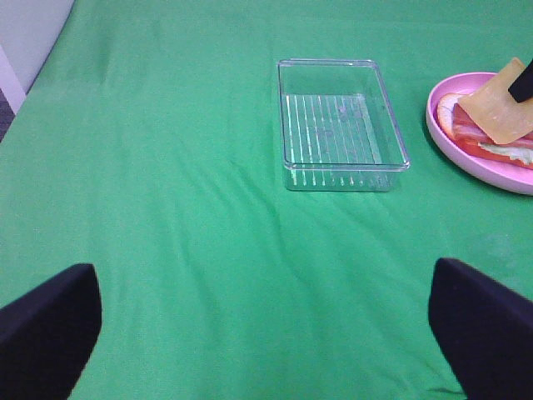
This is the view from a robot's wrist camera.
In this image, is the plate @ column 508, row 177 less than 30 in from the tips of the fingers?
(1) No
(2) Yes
2
